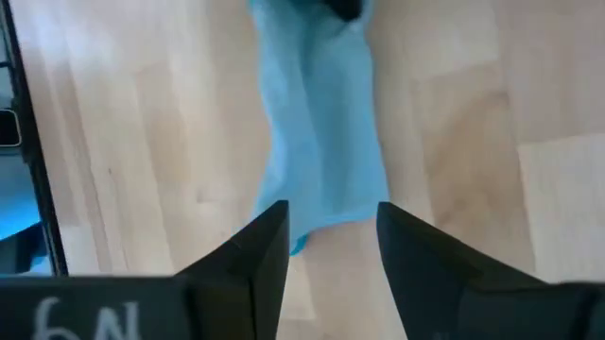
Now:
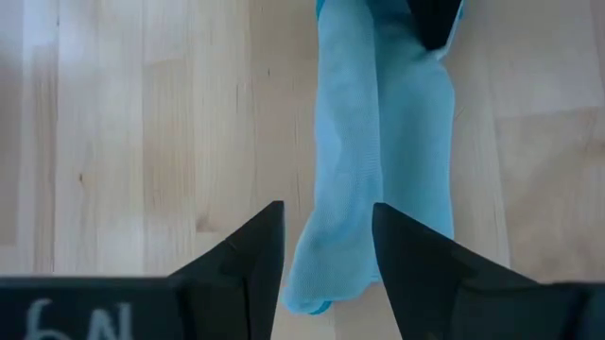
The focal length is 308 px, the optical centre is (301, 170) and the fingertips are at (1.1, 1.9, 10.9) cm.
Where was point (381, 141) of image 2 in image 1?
[313, 115]
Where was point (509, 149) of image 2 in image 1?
[425, 105]
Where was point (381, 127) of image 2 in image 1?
[311, 103]
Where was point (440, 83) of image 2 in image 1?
[356, 55]
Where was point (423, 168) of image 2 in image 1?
[350, 132]
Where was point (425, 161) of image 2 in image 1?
[352, 126]
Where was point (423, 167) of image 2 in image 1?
[351, 131]
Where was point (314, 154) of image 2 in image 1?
[268, 131]
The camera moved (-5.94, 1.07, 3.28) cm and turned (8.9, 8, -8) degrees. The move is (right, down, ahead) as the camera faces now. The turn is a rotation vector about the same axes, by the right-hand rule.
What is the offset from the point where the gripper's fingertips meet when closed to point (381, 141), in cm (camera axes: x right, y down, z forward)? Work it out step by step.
Match in image 1: (313, 115)
Lens distortion: small
With the camera's turn undone = (313, 115) rotated by (-8.9, -8, 8) degrees = (274, 162)
Shift in x = 274 - 381 = -107 px
Pixels from centre = 274 - 301 = -27 px
Depth = (focal length * move right - pixels from centre * move ahead) / shift = (308 * (-5.94) - (-27) * 3.28) / (-107) = (-1829.52 - (-88.56)) / (-107) = -1740.96 / (-107) = 16.3 cm
Right of the camera = (x - centre x) * depth / focal length = (381 - 301) * 16.3 / 308 = 4.2 cm
Down from the camera = (y - centre y) * depth / focal length = (141 - 170) * 16.3 / 308 = -1.5 cm
From the fingertips = (right, down, depth) - fingertips = (4.2, -1.5, 16.3) - (1.1, 1.9, 10.9) = (3.1, -3.4, 5.4) cm
Between the fingers? no
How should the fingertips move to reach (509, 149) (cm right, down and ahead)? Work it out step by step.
Match in image 1: (425, 105)
Lens distortion: small
With the camera's turn undone = (425, 105) rotated by (-8.9, -8, 8) degrees = (380, 169)
Shift in x = 380 - 509 = -129 px
Pixels from centre = 380 - 301 = 79 px
Depth = (focal length * move right - pixels from centre * move ahead) / shift = (308 * (-5.94) - 79 * 3.28) / (-129) = (-1829.52 - 259.12) / (-129) = -2088.64 / (-129) = 16.2 cm
Right of the camera ~ 11.1 cm
Down from the camera ~ -1.1 cm
From the fingertips = (right, down, depth) - fingertips = (11.1, -1.1, 16.2) - (1.1, 1.9, 10.9) = (10.0, -3.0, 5.3) cm
Between the fingers? no
